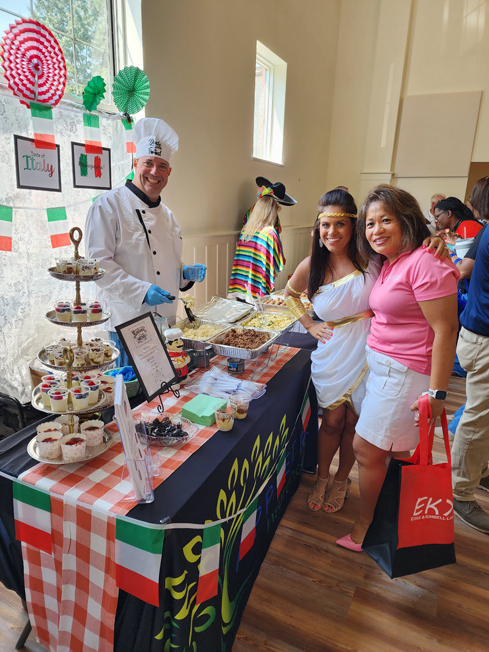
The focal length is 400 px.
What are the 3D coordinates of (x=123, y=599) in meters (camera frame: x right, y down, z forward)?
(-0.29, 0.67, 0.99)

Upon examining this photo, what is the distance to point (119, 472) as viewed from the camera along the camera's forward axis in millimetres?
1068

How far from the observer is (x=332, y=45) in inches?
232

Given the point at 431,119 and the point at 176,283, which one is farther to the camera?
the point at 431,119

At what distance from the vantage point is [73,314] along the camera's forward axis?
1221mm

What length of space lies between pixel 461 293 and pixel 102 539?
3.66m

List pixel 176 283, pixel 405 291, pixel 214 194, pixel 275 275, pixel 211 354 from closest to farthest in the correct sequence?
pixel 405 291
pixel 211 354
pixel 176 283
pixel 214 194
pixel 275 275

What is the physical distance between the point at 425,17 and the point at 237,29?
3.78 metres

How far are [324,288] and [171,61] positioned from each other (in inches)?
78.8

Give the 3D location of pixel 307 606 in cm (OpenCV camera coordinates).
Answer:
(24, 108, 155)

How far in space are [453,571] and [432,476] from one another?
758mm

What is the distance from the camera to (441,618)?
1542 millimetres

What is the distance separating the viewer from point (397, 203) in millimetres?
1431

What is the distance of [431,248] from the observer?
137 centimetres

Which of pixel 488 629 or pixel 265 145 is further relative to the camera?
pixel 265 145

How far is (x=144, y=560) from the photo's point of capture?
91cm

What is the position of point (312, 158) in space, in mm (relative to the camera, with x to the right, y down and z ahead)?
(983, -2437, 5891)

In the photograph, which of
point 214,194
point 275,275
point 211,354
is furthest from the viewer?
point 275,275

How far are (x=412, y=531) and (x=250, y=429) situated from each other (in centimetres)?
68

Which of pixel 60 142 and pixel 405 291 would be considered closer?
pixel 405 291

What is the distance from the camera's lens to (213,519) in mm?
1090

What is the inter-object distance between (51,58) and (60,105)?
30 centimetres

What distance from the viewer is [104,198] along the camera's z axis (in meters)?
1.91
